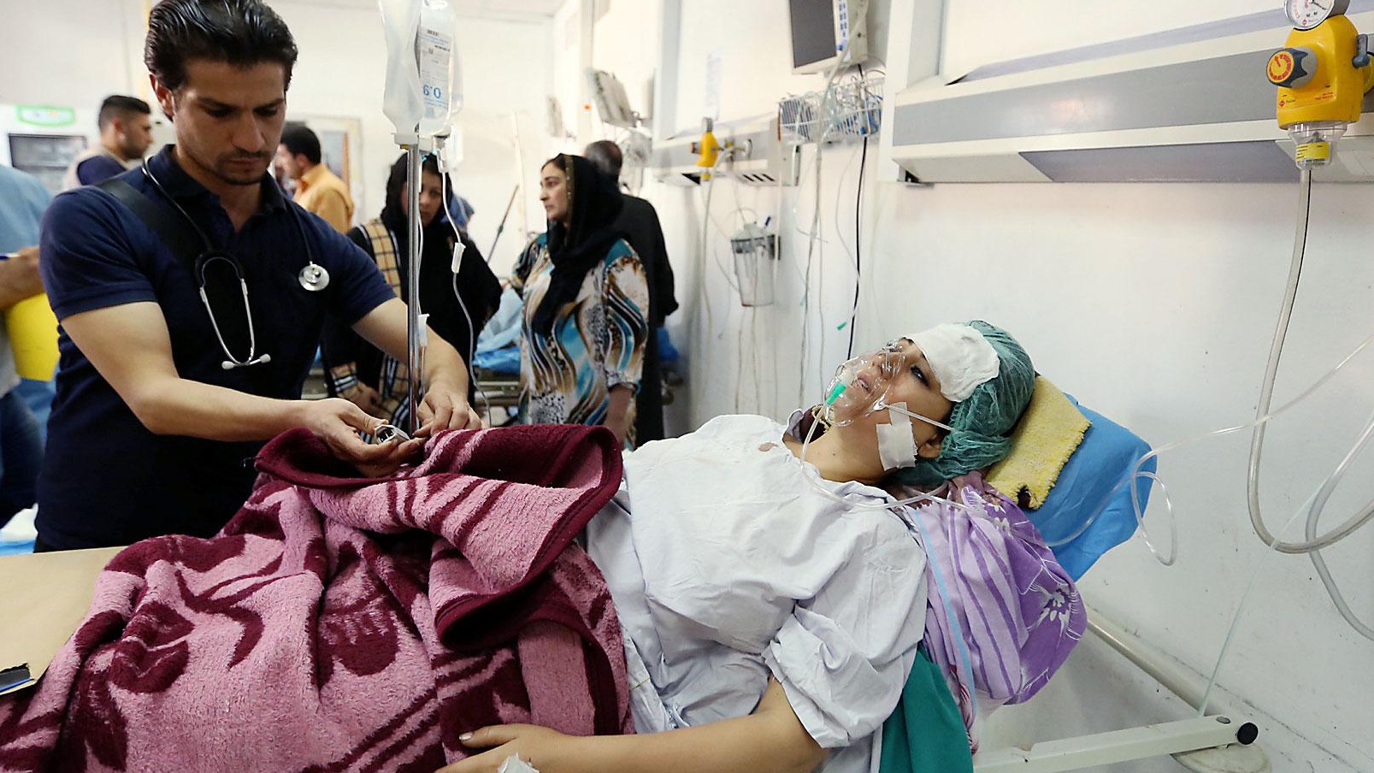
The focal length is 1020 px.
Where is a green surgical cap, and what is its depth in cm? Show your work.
Pixel: (980, 418)
Opposite edges: (928, 487), (1024, 350)
Size in the image = √((1024 − 928)² + (487 − 350)²) = 167 px
Real size ≈ 22.2 cm
Depth = focal length × real size ÷ size in the image = 1020 × 22.2 ÷ 167 = 135.6 cm
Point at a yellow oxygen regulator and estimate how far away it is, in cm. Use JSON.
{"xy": [1320, 66], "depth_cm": 98.7}
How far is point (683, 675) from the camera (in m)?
1.146
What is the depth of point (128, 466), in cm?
134.5
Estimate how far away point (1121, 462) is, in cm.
126.9
